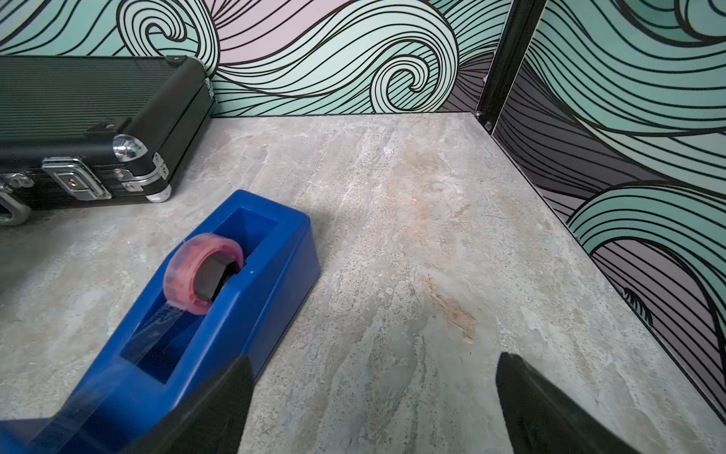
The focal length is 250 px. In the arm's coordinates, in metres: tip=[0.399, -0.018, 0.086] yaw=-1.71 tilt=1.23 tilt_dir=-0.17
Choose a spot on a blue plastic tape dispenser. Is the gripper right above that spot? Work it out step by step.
Blue plastic tape dispenser: pixel (204, 307)
Going straight down, the gripper lands at: (357, 416)
Gap right in the image ≈ -0.085 m
Gap up in the image ≈ 0.033 m
Image right, in the arm's axes = (cos(yaw), sin(yaw)) = (cos(-1.71), sin(-1.71)) = (-0.139, -0.990)
Image up, in the arm's axes = (-sin(yaw), cos(yaw)) = (0.990, -0.139)
Move = gap right × image right + gap up × image up = -0.085 × (-0.139, -0.990) + 0.033 × (0.990, -0.139) = (0.044, 0.080) m
Target = tip + move = (0.399, -0.018) + (0.044, 0.080) = (0.443, 0.062) m
Length of the move = √(0.044² + 0.080²) = 0.091 m
Lined up (within 0.02 m)? 0.091 ≥ 0.02, so no
